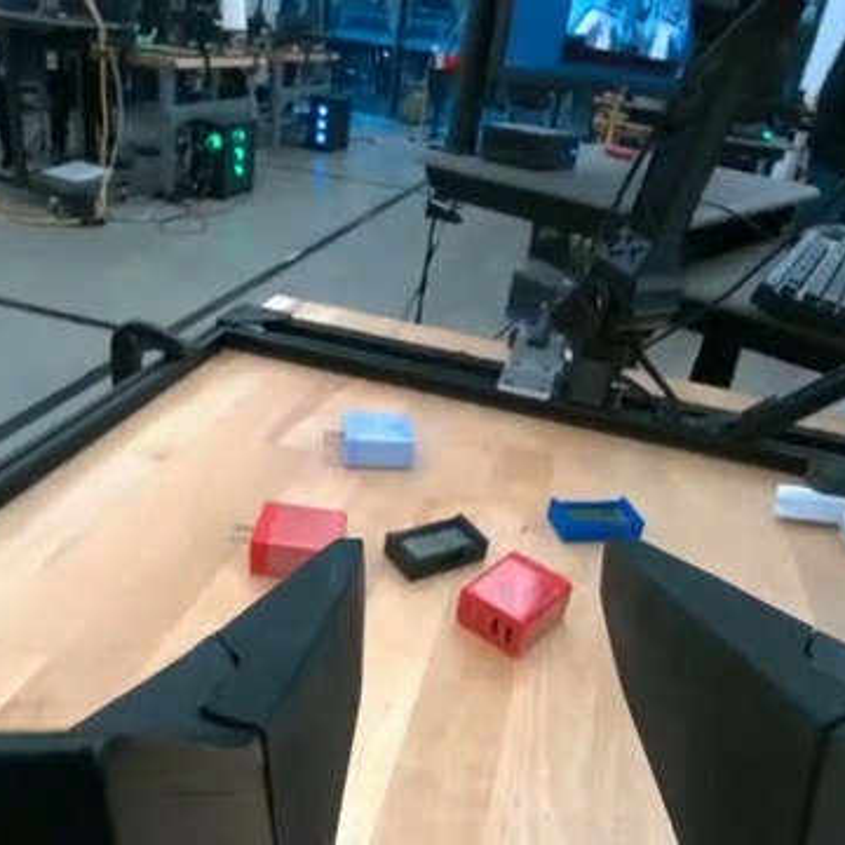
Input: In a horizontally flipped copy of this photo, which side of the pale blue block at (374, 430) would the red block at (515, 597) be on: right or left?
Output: left
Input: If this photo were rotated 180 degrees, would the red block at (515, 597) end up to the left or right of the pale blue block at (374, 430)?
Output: left
